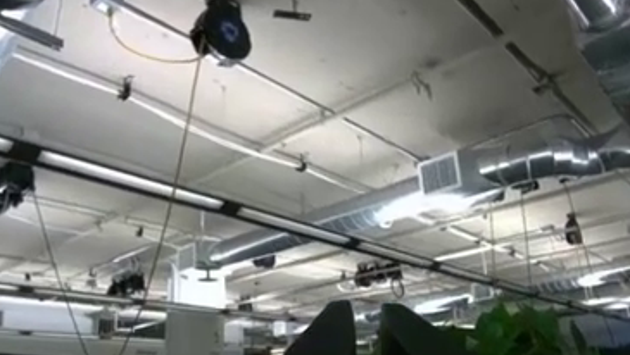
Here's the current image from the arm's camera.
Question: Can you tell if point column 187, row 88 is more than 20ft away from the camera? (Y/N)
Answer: N

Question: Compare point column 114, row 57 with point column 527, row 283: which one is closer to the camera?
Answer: point column 114, row 57

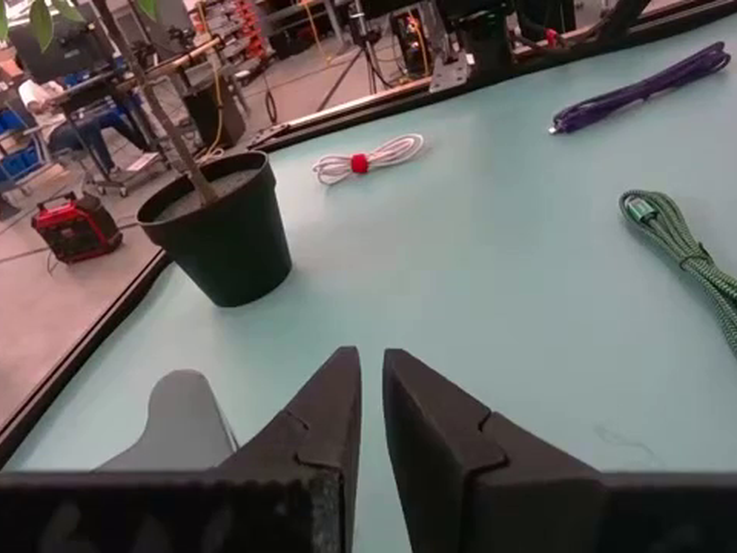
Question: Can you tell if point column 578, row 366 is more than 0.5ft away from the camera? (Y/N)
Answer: Y

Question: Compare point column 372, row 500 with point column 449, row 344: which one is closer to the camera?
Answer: point column 372, row 500

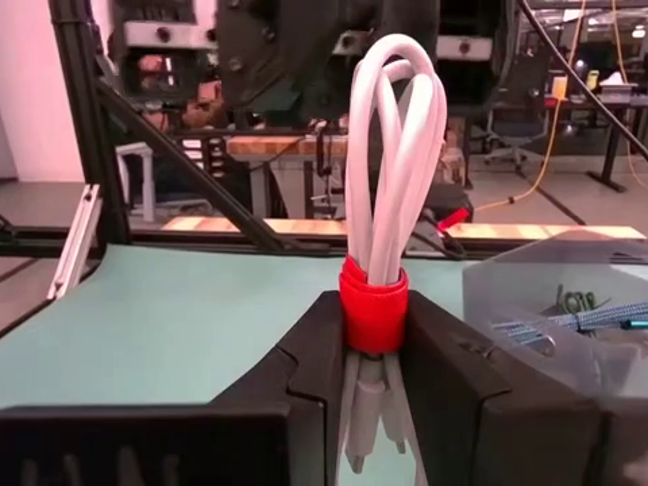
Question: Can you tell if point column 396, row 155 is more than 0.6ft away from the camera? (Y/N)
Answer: N

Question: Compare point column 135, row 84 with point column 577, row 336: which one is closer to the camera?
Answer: point column 135, row 84

